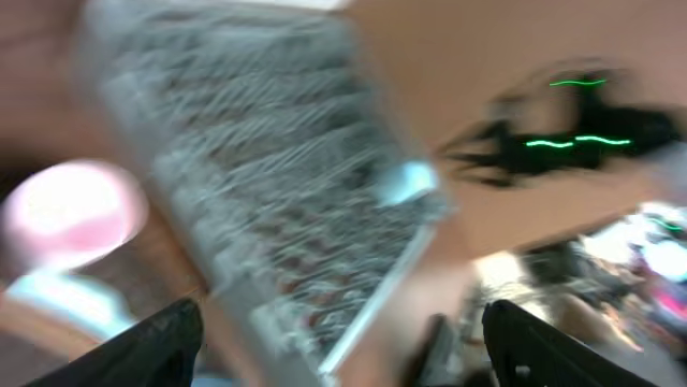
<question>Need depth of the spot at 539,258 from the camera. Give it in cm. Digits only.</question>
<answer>289.9</answer>
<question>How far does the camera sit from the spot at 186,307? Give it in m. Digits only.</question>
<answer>0.087</answer>
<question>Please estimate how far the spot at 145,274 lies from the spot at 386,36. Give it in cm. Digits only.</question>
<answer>79.7</answer>
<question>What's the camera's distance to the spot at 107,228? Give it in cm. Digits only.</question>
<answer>28.3</answer>
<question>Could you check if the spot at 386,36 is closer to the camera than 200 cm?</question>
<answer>Yes</answer>
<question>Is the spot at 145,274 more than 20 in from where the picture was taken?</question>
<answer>No</answer>
